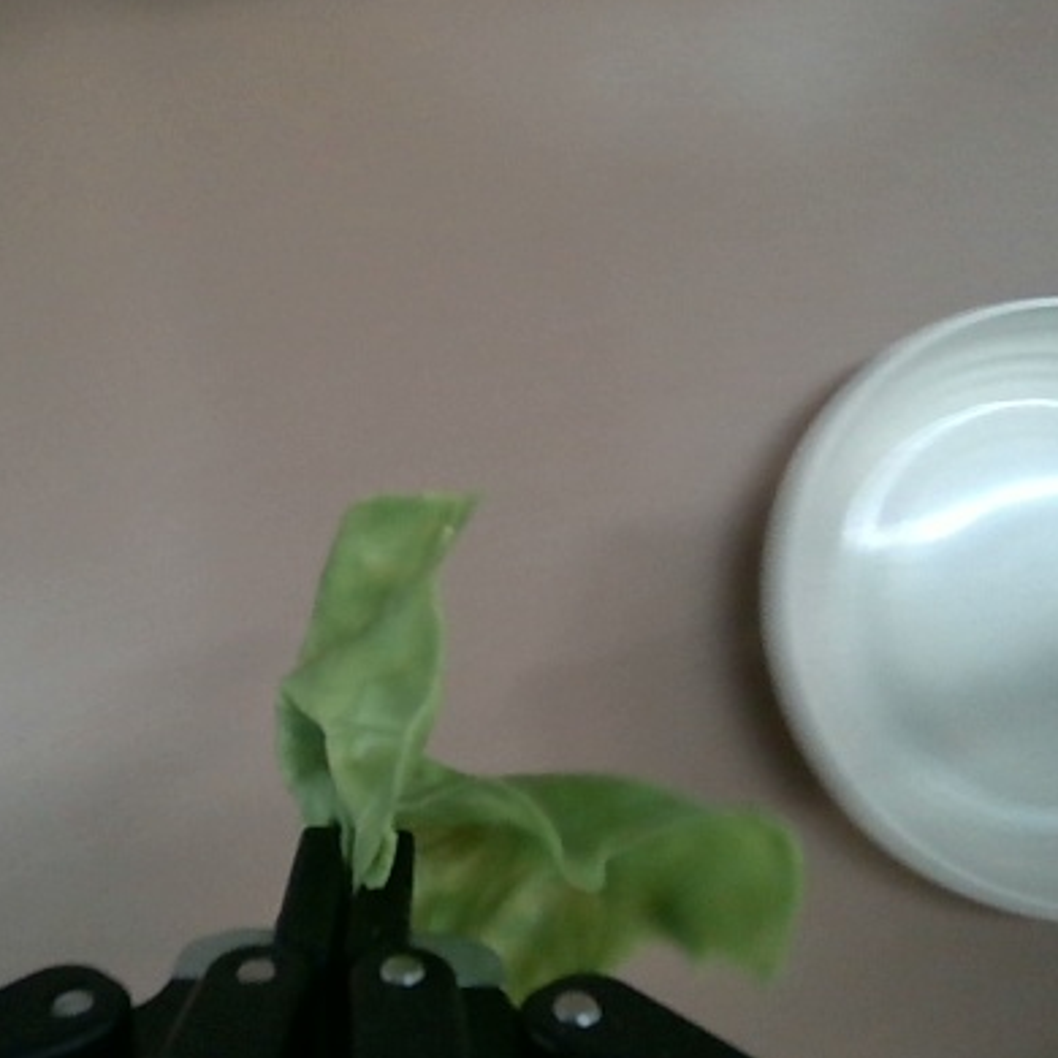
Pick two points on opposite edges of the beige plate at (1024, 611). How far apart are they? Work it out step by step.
Real span ≈ 19.7 cm
Edge pixels: (1021, 302), (1021, 912)
Span in the image = 912 - 302 = 610 px
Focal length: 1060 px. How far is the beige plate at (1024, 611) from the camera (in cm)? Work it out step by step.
Distance = focal length * real span / span in the image = 1060 * 19.7 / 610 = 34.2 cm
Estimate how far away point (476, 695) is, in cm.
36.0
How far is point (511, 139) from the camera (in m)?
0.38
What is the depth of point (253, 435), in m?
0.38
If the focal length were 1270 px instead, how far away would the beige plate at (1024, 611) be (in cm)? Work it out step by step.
Distance = focal length * real span / span in the image = 1270 * 19.7 / 610 = 41.0 cm
